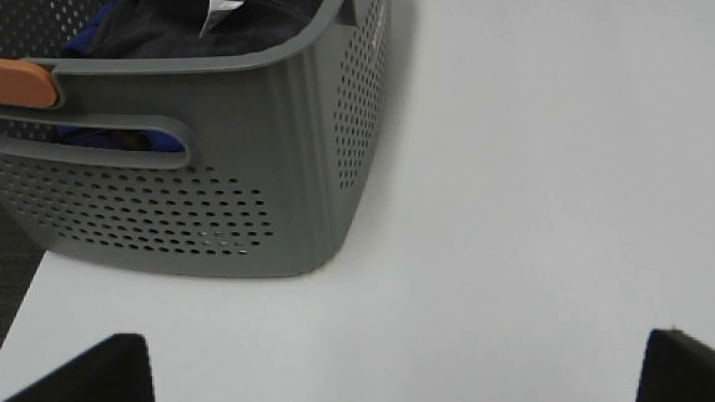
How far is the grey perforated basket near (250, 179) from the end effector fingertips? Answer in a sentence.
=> Distance from the claw tips to the grey perforated basket near (250, 179) is estimated at 242 mm.
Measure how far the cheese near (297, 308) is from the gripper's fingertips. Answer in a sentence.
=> No cheese in view, so I can't say.
